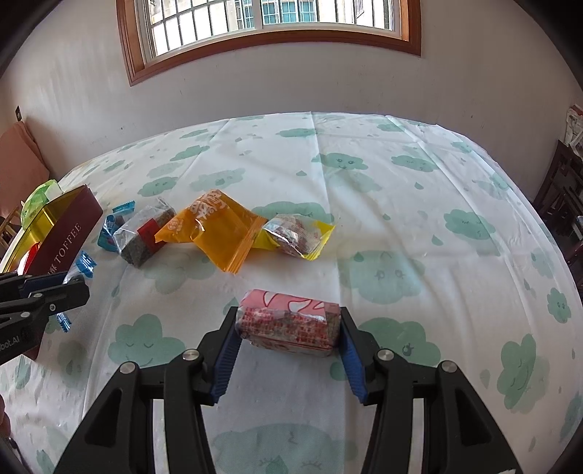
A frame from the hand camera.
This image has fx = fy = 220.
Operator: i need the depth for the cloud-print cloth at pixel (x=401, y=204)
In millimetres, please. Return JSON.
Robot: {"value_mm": 192}
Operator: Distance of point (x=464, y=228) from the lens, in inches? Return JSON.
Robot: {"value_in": 6.5}
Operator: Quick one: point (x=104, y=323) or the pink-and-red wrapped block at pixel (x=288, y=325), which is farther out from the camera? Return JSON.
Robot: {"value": "point (x=104, y=323)"}
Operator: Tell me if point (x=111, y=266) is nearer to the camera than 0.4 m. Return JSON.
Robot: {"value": true}
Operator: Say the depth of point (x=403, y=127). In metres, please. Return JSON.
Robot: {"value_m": 0.347}
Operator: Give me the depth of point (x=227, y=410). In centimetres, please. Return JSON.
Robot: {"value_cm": 9.5}
